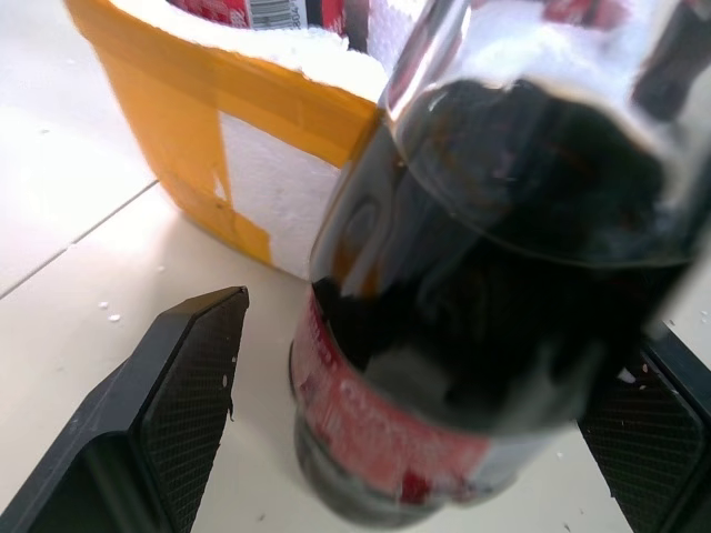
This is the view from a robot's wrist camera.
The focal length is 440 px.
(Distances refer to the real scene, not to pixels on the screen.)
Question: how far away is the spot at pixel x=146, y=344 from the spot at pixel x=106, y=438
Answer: The 3D distance between the spot at pixel x=106, y=438 and the spot at pixel x=146, y=344 comes to 1.6 centimetres.

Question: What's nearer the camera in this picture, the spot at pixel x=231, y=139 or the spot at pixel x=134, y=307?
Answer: Out of the spot at pixel x=231, y=139 and the spot at pixel x=134, y=307, closest to the camera is the spot at pixel x=231, y=139.

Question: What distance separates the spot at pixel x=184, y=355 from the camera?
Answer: The camera sees the spot at pixel x=184, y=355 at a depth of 6.8 centimetres.

